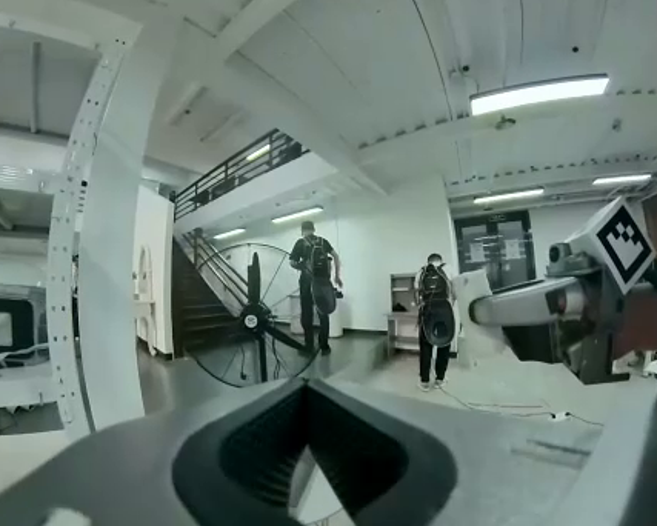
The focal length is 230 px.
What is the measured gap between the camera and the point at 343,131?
7.756 ft

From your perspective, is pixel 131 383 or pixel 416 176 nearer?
pixel 131 383

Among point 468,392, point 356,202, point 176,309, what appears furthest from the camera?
point 356,202

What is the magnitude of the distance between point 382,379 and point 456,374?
0.919 metres

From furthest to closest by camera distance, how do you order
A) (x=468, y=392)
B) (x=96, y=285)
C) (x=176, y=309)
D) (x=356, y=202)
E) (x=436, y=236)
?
(x=356, y=202)
(x=436, y=236)
(x=176, y=309)
(x=468, y=392)
(x=96, y=285)

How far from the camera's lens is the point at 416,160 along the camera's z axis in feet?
10.030

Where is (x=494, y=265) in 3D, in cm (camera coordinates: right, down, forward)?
(385.4, 5.3, 488.4)

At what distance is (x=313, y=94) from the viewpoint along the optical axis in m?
1.777

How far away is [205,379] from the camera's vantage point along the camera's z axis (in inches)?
80.68

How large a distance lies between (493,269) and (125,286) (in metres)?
6.235

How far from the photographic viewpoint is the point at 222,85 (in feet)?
4.205

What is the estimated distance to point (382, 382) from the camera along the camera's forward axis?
2.555 meters

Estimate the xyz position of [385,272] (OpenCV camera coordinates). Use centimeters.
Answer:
(91.8, 16.1, 372.4)

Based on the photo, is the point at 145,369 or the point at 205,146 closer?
the point at 145,369

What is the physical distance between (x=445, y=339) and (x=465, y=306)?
225.7 cm

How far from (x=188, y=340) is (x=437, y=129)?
3.906m

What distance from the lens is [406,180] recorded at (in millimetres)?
3627

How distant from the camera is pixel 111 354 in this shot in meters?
0.618

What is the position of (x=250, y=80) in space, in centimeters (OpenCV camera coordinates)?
(-53.1, -132.0, 135.2)

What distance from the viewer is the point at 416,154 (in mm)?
2887

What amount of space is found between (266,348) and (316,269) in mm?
1600

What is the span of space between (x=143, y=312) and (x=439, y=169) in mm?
4664

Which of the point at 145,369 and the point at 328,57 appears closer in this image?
the point at 328,57
